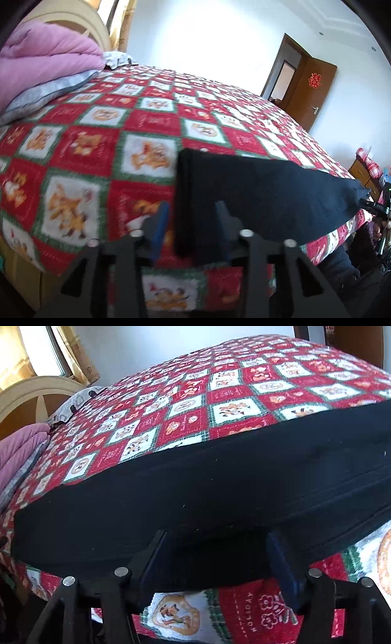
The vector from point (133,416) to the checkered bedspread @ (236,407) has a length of 32 cm.
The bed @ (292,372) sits 39 cm from the camera.
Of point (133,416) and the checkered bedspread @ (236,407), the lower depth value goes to the checkered bedspread @ (236,407).
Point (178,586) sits 15 cm from the camera.
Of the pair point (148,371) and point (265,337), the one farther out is point (148,371).
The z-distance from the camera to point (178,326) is 168 cm.
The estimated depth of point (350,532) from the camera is 9 cm.
